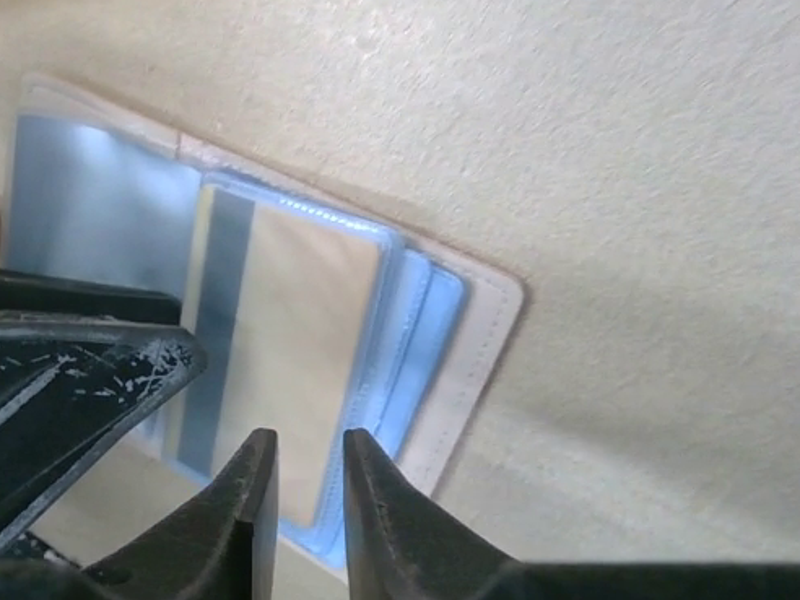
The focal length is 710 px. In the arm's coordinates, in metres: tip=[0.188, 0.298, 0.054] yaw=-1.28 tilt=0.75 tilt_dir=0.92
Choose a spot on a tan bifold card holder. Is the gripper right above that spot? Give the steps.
Tan bifold card holder: at (348, 319)
Going straight down, the gripper lands at: (396, 381)
Offset right in the picture ≈ -0.013 m
Offset up in the picture ≈ 0.015 m
Picture right, in the arm's axes = (cos(yaw), sin(yaw)) = (cos(-1.28), sin(-1.28)) = (0.287, -0.958)
Picture up, in the arm's axes = (-sin(yaw), cos(yaw)) = (0.958, 0.287)
Move = offset right × picture right + offset up × picture up = -0.013 × (0.287, -0.958) + 0.015 × (0.958, 0.287) = (0.011, 0.017) m
New position = tip + move = (0.188, 0.298) + (0.011, 0.017) = (0.199, 0.315) m
Length of the move = √(0.011² + 0.017²) = 0.02025 m
Lined up (within 0.02 m)? 0.02025 ≥ 0.02, so no
